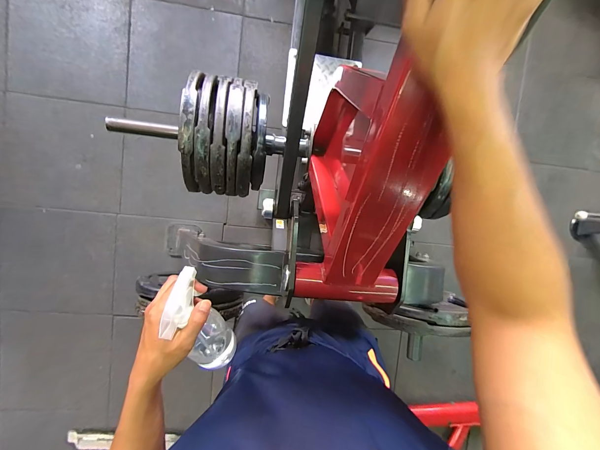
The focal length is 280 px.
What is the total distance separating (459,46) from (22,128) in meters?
1.556

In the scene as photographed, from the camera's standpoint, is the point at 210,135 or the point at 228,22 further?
the point at 228,22

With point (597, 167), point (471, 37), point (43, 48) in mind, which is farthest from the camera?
point (597, 167)

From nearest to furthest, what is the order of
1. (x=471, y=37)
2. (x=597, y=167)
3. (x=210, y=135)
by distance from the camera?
(x=471, y=37) → (x=210, y=135) → (x=597, y=167)

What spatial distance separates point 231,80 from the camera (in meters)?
0.803

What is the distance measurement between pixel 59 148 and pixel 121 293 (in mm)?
668

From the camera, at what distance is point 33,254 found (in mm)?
1191

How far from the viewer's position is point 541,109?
1.358 m

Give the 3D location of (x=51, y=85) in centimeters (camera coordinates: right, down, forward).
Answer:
(-105.1, -59.0, 117.2)

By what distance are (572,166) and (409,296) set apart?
1.577 m

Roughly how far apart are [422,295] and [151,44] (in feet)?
4.976

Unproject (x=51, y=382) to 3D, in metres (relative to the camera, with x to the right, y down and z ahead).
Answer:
(-1.056, 0.671, 1.175)

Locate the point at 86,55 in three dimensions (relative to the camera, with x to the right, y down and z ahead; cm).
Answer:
(-94.4, -75.0, 122.2)

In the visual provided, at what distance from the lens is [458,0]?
8.74 inches

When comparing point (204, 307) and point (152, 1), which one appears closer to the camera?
point (204, 307)

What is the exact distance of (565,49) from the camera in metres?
1.487

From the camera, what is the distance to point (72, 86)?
1.199 metres

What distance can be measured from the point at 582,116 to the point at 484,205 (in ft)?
6.211

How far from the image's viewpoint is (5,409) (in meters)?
1.157

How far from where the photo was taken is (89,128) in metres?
1.209

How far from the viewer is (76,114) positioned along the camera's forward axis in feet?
3.893

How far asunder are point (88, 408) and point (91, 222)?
82.1 centimetres

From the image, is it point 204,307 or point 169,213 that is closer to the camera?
point 204,307
